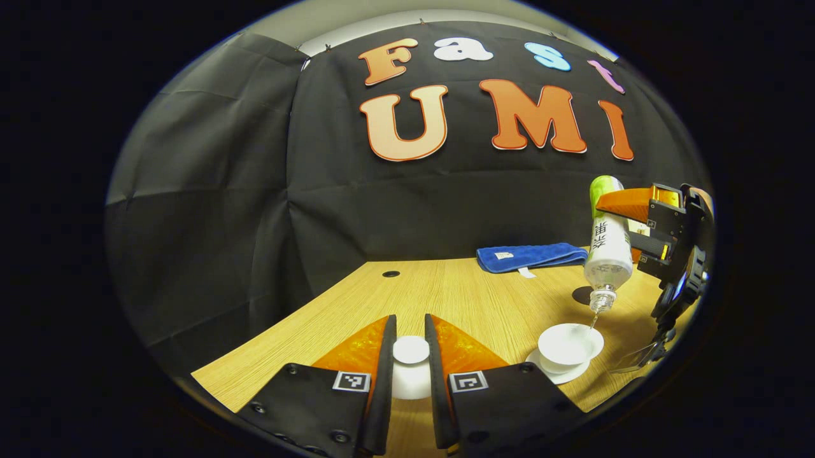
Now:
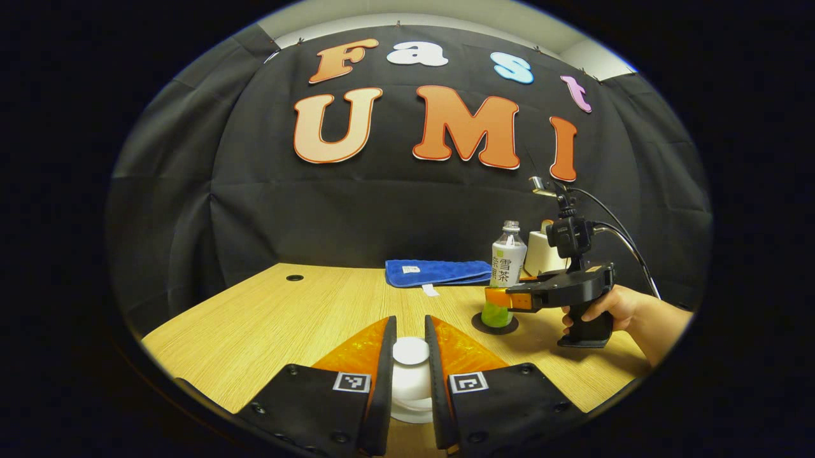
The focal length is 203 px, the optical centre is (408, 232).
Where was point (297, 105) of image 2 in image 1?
[362, 108]
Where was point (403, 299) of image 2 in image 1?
[505, 283]
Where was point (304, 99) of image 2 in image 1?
[367, 101]
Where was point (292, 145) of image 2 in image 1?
[369, 146]
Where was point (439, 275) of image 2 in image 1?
[531, 258]
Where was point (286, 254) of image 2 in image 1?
[376, 252]
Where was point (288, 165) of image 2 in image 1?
[368, 166]
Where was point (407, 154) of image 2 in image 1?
[487, 146]
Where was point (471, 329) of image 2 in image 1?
[573, 304]
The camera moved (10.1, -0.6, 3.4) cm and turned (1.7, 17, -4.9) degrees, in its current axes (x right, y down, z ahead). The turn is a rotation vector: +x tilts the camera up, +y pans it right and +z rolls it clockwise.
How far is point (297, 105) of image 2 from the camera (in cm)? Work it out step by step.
Match in image 1: (362, 108)
Lens distortion: too large to triangulate
Depth by eye ≈ 49.7 cm
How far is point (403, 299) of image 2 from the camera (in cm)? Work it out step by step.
Match in image 1: (505, 283)
Lens distortion: too large to triangulate
Depth by eye ≈ 46.0 cm
